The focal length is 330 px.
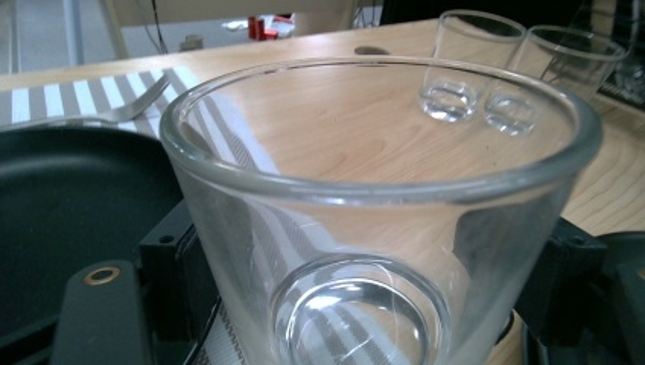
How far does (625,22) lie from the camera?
0.324 meters

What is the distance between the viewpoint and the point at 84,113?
27.3cm

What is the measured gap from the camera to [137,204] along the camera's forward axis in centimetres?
19.2

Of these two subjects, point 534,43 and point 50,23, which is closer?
point 534,43

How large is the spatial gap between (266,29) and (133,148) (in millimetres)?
2292

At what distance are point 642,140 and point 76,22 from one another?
1640 millimetres

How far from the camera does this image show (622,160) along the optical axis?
29.9 centimetres

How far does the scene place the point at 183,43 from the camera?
188.5 cm

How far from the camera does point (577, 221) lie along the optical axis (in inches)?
9.18

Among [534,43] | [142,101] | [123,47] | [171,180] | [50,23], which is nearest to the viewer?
[171,180]

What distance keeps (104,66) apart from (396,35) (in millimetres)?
389

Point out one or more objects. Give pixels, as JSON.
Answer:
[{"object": "glass", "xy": [381, 228]}]

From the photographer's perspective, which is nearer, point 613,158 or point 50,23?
point 613,158

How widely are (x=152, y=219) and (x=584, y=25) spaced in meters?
0.443

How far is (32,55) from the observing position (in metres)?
1.726

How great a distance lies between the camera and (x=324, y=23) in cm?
204.8

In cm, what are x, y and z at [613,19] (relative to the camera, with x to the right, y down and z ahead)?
(28.8, -16.1, 32.4)

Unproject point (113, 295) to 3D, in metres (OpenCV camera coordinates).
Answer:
(-0.037, 0.020, 0.057)
